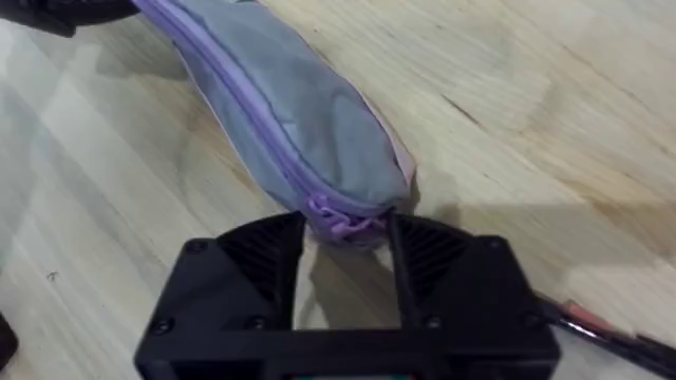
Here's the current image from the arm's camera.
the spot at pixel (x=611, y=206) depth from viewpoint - 220 millimetres
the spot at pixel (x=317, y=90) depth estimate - 217 millimetres
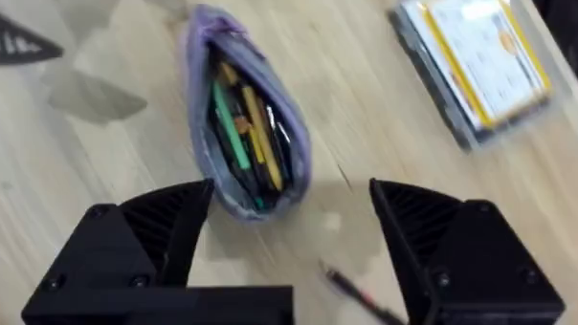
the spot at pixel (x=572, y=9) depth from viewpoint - 1332 millimetres
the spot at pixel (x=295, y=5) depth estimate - 398 millimetres
